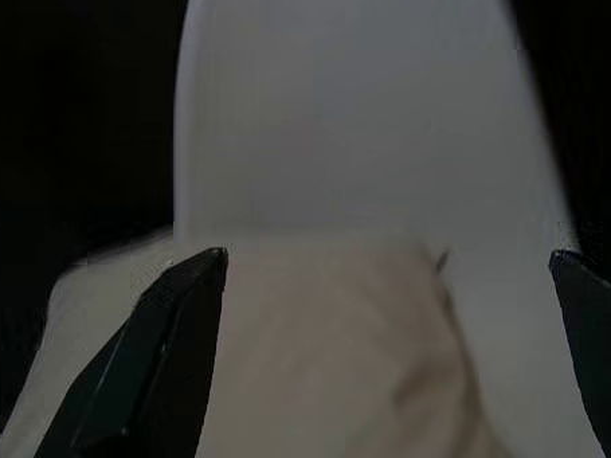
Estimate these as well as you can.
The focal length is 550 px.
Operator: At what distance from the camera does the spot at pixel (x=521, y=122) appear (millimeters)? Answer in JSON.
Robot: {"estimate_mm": 468}
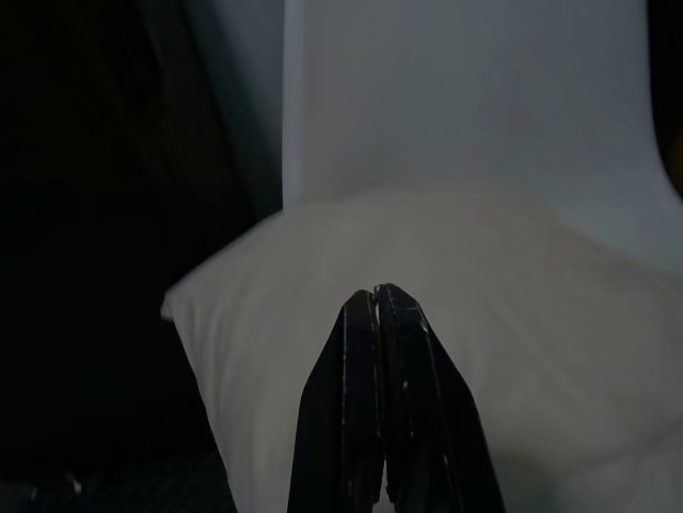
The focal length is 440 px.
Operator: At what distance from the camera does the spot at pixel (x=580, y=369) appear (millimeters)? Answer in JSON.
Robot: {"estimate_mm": 243}
